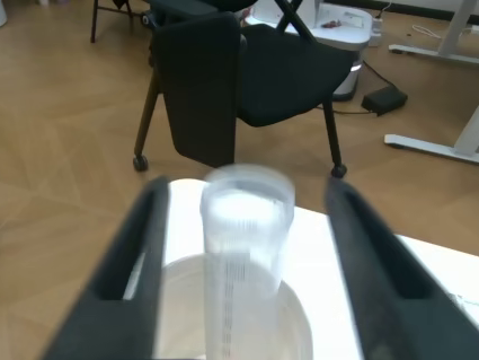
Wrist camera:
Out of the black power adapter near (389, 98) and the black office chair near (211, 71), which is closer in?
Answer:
black office chair
